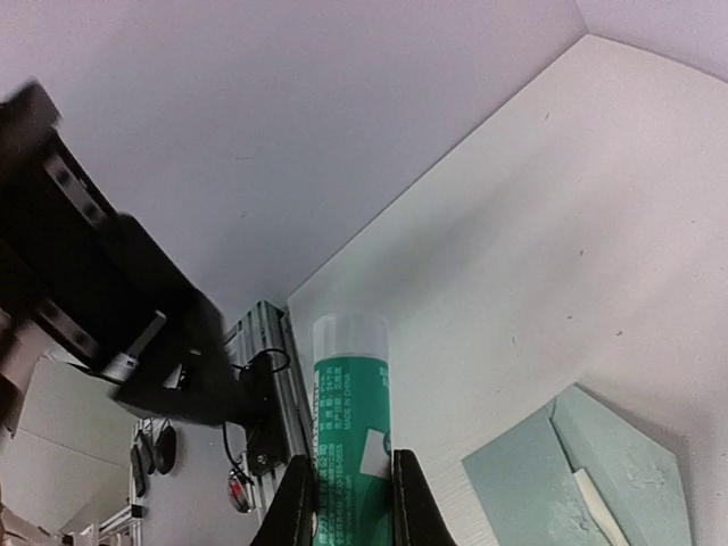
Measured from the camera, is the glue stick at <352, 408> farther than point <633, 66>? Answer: No.
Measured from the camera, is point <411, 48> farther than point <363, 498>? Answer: Yes.
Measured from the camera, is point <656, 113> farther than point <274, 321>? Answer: No.
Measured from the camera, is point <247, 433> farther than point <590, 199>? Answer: Yes.
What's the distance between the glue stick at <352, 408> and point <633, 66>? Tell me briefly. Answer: Around 60.4cm, point to point.
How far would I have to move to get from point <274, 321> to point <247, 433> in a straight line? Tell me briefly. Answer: About 20.2cm.
